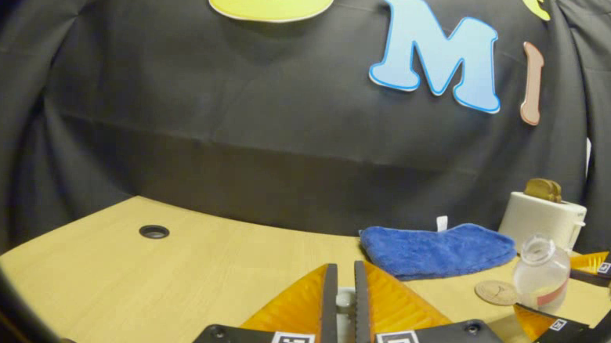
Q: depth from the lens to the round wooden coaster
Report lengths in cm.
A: 30.9
